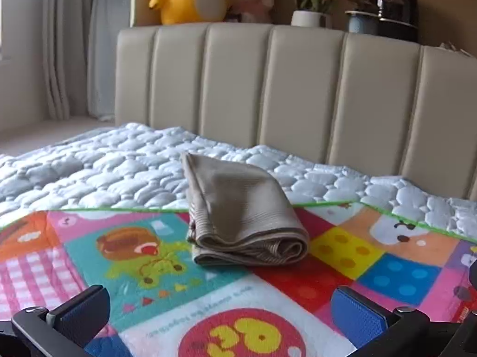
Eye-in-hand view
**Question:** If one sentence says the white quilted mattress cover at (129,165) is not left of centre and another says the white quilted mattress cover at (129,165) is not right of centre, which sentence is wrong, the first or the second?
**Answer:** The first

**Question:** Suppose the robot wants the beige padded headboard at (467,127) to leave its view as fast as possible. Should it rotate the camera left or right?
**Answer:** Left

